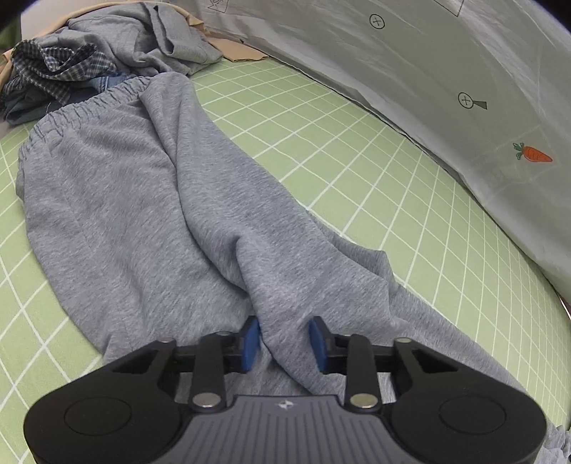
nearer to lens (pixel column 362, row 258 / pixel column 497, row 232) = pixel column 362, row 258
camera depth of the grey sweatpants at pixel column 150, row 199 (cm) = 16.6
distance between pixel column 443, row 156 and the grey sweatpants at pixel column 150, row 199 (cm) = 42.8
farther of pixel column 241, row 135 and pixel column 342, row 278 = pixel column 241, row 135
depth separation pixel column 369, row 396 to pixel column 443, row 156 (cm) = 30.1
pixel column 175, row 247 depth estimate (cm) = 15.3
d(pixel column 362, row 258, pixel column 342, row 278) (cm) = 3.8
